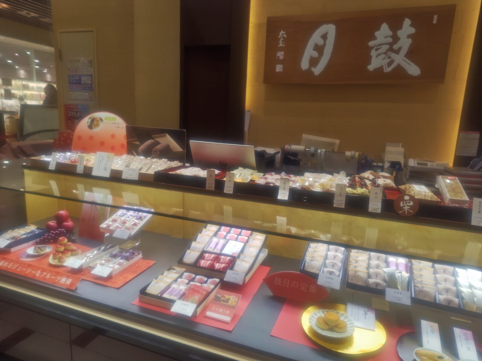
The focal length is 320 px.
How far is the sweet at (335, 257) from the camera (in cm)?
133.4
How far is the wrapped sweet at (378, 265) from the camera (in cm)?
125.8
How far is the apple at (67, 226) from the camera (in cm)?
187.8
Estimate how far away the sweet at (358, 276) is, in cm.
121.7
